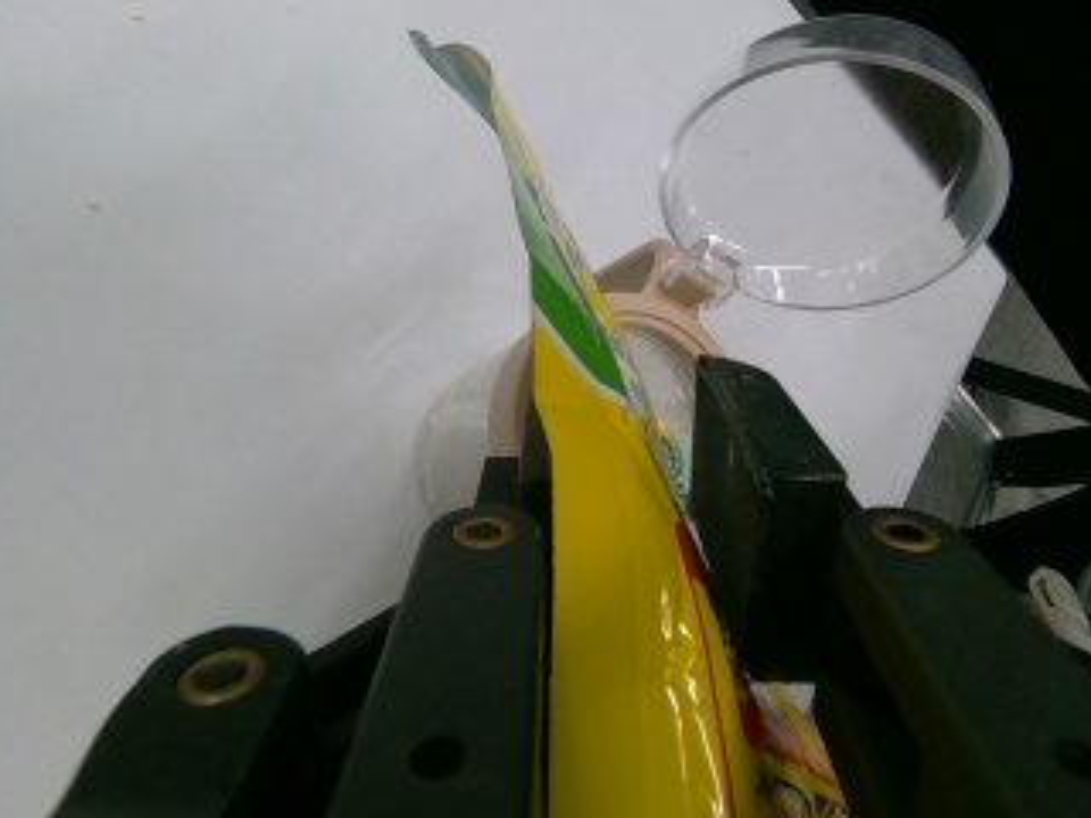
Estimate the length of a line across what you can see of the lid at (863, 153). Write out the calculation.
Actual size ≈ 7.9 cm
Edge pixels: (669, 232), (991, 103)
Size in pixels = sqrt((991 - 669)^2 + (232 - 103)^2) = 347 px
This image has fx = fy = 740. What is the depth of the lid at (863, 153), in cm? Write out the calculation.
Depth = focal length * actual size / size in pixels = 740 * 7.9 / 347 = 16.8 cm
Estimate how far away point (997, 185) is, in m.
0.168
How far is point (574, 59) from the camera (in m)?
0.336
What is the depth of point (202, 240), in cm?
24.9
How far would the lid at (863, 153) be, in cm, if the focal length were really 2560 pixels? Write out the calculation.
Depth = focal length * actual size / size in pixels = 2560 * 7.9 / 347 = 58.3 cm
